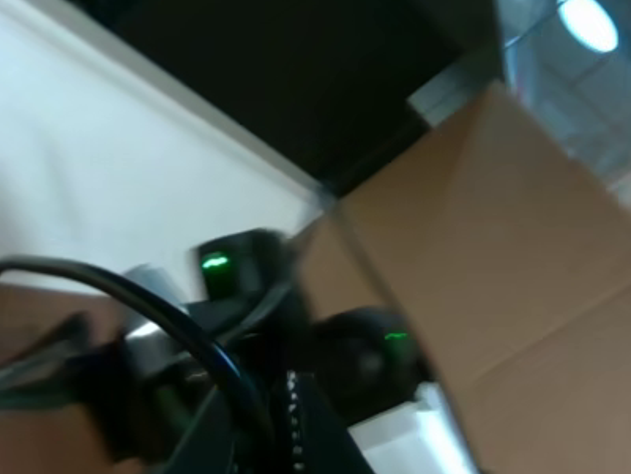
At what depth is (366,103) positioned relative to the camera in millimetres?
987

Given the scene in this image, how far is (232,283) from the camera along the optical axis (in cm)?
34.3

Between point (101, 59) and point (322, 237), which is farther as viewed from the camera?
point (322, 237)

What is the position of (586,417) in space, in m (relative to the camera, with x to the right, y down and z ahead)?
(0.410, 0.275, 0.827)

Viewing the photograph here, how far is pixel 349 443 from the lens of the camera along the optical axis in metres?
0.07

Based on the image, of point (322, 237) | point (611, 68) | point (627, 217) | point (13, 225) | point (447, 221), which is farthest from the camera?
point (611, 68)

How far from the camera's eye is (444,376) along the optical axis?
91.4 cm

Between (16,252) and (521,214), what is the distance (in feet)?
2.62

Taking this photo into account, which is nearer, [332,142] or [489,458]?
[489,458]

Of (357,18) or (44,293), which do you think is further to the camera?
(357,18)

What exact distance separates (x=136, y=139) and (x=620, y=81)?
2786 millimetres

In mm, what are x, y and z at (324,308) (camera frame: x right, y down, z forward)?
(14, 141, 1022)

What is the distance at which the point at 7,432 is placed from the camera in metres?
0.57

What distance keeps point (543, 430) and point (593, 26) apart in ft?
8.25

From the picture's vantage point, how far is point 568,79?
2798 millimetres

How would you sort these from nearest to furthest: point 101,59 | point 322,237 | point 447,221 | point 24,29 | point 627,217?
point 24,29
point 101,59
point 627,217
point 447,221
point 322,237

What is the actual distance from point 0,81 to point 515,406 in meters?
0.85

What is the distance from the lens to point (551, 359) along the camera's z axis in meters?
0.86

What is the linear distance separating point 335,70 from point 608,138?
2.23 m

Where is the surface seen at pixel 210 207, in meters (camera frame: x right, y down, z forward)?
(-0.175, -0.048, 0.836)

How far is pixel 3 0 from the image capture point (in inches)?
15.75

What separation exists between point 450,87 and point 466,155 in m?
0.14

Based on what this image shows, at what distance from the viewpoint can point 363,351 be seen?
30.6 centimetres
